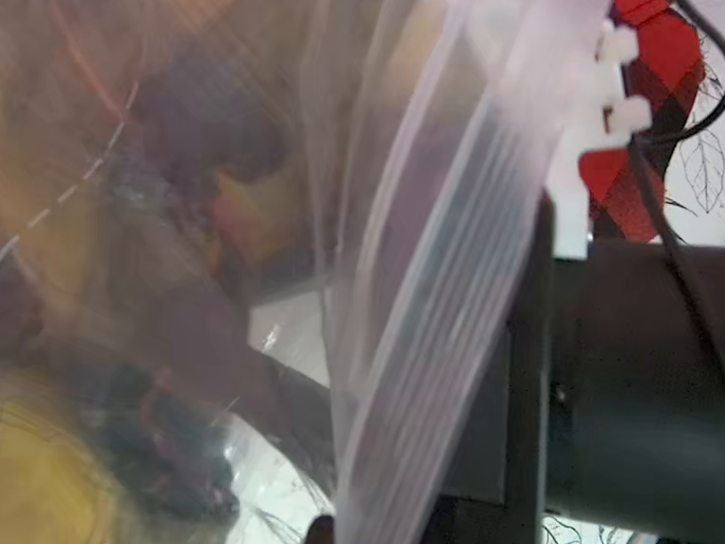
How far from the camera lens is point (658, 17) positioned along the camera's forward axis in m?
0.324

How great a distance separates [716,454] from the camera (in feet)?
0.393

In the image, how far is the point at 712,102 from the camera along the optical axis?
1.342ft

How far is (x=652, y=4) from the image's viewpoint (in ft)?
1.060

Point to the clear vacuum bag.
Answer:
[458, 130]

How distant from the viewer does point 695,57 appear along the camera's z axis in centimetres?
33.3

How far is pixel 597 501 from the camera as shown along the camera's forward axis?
0.130m

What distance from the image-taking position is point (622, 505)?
129 millimetres

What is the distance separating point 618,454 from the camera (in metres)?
0.125

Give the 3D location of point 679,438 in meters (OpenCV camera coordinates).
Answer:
(0.058, 0.028, 0.122)
